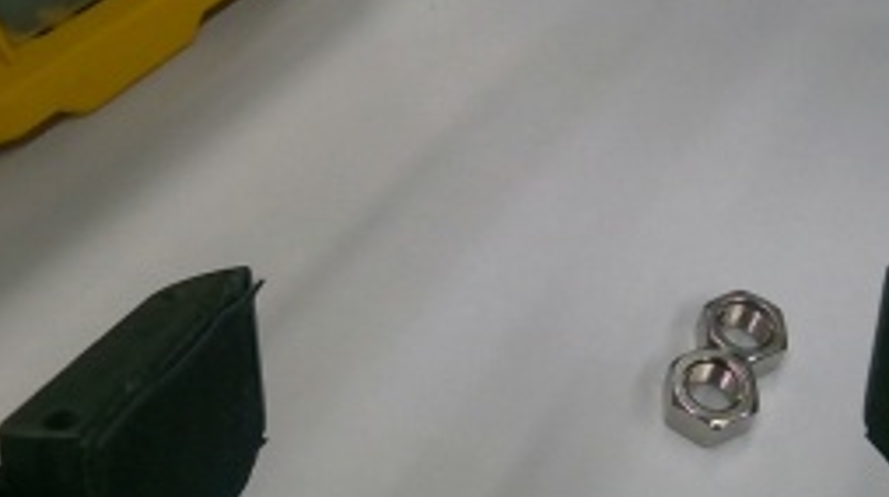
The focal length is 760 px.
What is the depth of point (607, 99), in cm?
26.3
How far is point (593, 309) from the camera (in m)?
0.208
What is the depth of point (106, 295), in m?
0.211
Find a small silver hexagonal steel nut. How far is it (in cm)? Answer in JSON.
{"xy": [712, 397], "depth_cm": 18.9}
